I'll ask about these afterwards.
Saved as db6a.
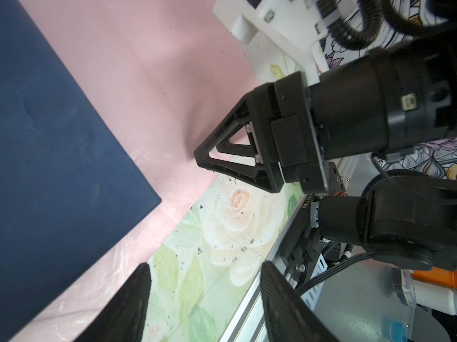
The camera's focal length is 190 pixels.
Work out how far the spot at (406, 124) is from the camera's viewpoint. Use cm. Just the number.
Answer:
11.3
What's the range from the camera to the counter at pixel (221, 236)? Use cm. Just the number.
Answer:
21.2
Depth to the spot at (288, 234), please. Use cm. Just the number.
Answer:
28.1
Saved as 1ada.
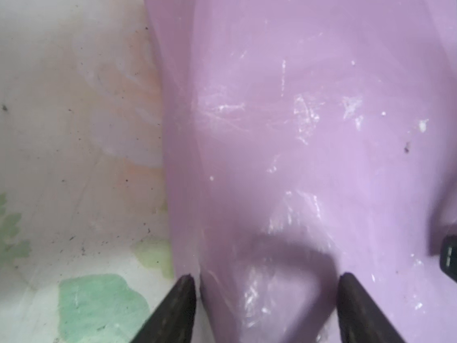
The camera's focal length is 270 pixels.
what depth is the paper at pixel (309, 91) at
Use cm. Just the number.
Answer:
8.2
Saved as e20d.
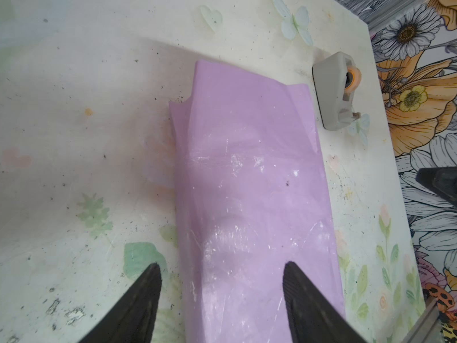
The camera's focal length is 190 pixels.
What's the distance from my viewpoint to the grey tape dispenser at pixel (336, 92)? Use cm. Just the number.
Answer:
33.1
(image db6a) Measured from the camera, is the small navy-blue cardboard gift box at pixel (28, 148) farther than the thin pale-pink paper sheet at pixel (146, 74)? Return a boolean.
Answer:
False
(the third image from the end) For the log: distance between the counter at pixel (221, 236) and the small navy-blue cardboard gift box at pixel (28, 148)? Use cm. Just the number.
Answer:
17.8
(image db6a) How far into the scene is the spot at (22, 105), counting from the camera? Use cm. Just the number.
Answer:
11.1
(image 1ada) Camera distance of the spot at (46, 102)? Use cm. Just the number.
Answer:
13.5
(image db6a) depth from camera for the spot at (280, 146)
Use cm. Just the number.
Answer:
11.8
